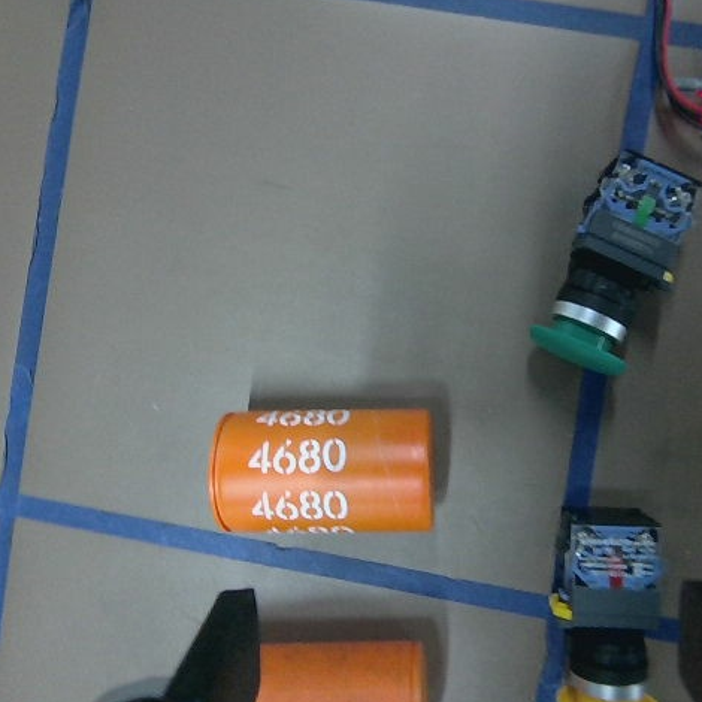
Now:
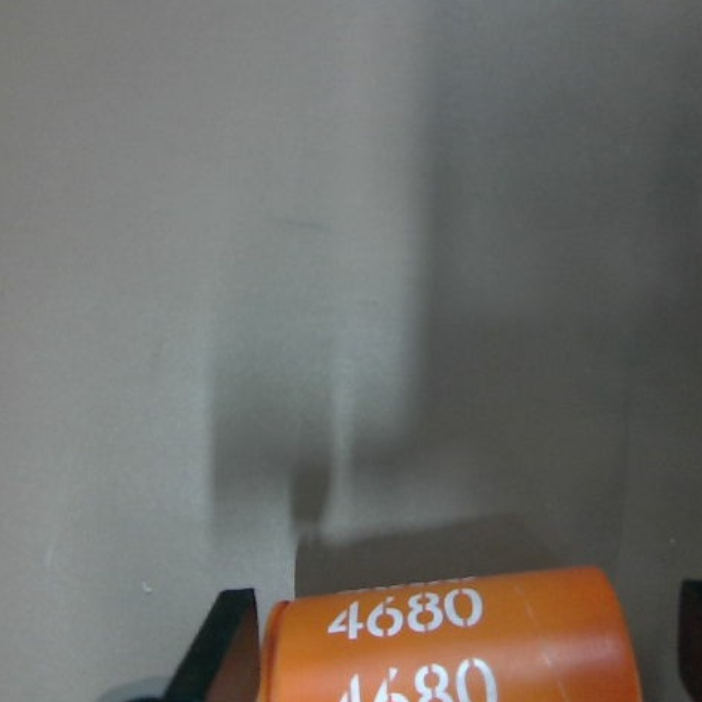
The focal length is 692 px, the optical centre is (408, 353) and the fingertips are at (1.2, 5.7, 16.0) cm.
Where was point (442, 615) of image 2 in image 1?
[324, 419]
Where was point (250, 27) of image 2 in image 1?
[256, 62]
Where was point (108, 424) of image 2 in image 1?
[143, 299]
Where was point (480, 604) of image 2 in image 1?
[348, 415]
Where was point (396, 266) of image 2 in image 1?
[330, 216]
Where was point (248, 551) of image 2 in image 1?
[220, 388]
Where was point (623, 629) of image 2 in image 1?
[430, 441]
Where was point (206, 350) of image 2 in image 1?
[208, 257]
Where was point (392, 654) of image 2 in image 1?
[290, 434]
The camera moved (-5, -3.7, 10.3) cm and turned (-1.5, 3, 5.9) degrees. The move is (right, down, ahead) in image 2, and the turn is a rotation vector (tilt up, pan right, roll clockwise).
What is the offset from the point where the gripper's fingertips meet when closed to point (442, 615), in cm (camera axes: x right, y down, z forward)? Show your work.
Same point in image 1: (324, 419)
Lens distortion: small
Without the rotation = (324, 419) rotated by (1.5, -3, -5.9) degrees = (294, 411)
Parallax in y = 411 - 615 = -204 px
Pixels from centre = 411 - 353 = 58 px
Depth = (focal length × move down - pixels from centre × move ahead) / parallax = (692 × (-3.7) - 58 × 10.3) / (-204) = (-2560.4 - 597.4) / (-204) = -3157.8 / (-204) = 15.5 cm
Right of the camera = (x - centre x) × depth / focal length = (442 - 408) × 15.5 / 692 = 0.8 cm
Down from the camera = (y - centre y) × depth / focal length = (615 - 353) × 15.5 / 692 = 5.9 cm
From the fingertips = (right, down, depth) - fingertips = (0.8, 5.9, 15.5) - (1.2, 5.7, 16.0) = (-0.4, 0.2, -0.5) cm
Would the fingertips close on that exact spot? yes
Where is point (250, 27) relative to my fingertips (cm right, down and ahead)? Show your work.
Same point in image 1: (256, 62)
Lens distortion: small
Without the rotation = (256, 62) rotated by (1.5, -3, -5.9) degrees = (185, 56)
Parallax in x = 185 - 250 = -65 px
Pixels from centre = 185 - 408 = -223 px
Depth = (focal length × move right - pixels from centre × move ahead) / parallax = (692 × (-5) - (-223) × 10.3) / (-65) = (-3460 - (-2296.9)) / (-65) = -1163.1 / (-65) = 17.9 cm
Right of the camera = (x - centre x) × depth / focal length = (250 - 408) × 17.9 / 692 = -4.1 cm
Down from the camera = (y - centre y) × depth / focal length = (27 - 353) × 17.9 / 692 = -8.4 cm
From the fingertips = (right, down, depth) - fingertips = (-4.1, -8.4, 17.9) - (1.2, 5.7, 16.0) = (-5.3, -14.1, 1.9) cm
Would the fingertips close on that exact spot? no
